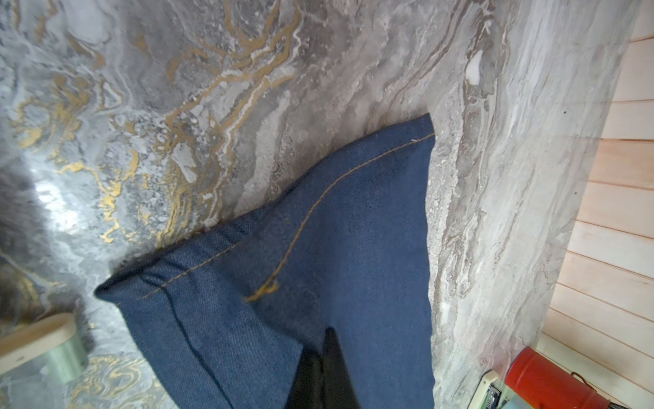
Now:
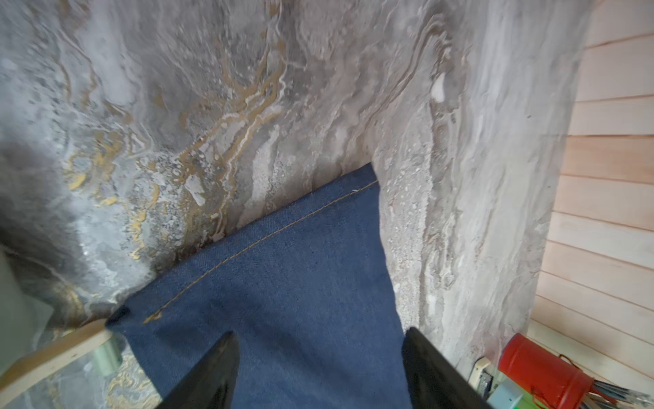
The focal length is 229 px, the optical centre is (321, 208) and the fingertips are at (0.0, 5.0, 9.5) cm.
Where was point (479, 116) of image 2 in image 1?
[514, 106]
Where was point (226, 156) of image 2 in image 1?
[224, 124]
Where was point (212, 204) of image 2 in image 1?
[204, 182]
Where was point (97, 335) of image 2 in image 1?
[55, 332]
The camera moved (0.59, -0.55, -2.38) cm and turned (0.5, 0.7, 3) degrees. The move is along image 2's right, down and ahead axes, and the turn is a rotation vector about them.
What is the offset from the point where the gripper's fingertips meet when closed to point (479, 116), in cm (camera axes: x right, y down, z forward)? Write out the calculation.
Same point in image 1: (514, 106)
Lens distortion: small
Without the rotation = (514, 106) rotated by (-0.5, -0.7, -3) degrees = (503, 100)
Disparity in x = 503 - 479 = 24 px
Pixels from centre = 503 - 321 = 182 px
Depth = (focal length × move right - pixels from centre × move ahead) / disparity = (229 × 0.59 - 182 × (-2.38)) / 24 = (135.11 - (-433.16)) / 24 = 568.27 / 24 = 23.7 cm
Right of the camera ≈ 16.4 cm
Down from the camera ≈ -9.0 cm
From the fingertips = (right, down, depth) - fingertips = (16.4, -9.0, 23.7) - (0.0, 5.0, 9.5) = (16.4, -14.0, 14.2) cm
Between the fingers? no
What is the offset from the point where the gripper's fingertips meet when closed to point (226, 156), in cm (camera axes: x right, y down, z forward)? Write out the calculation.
Same point in image 1: (224, 124)
Lens distortion: small
Without the rotation = (224, 124) rotated by (-0.5, -0.7, -3) degrees = (217, 131)
Disparity in y = 131 - 156 = -25 px
Pixels from centre = 131 - 208 = -77 px
Depth = (focal length × move down - pixels from centre × move ahead) / disparity = (229 × (-0.55) - (-77) × (-2.38)) / (-25) = (-125.95 - 183.26) / (-25) = -309.21 / (-25) = 12.4 cm
Right of the camera ≈ -5.1 cm
Down from the camera ≈ -2.6 cm
From the fingertips = (right, down, depth) - fingertips = (-5.1, -2.6, 12.4) - (0.0, 5.0, 9.5) = (-5.1, -7.6, 2.9) cm
Between the fingers? no
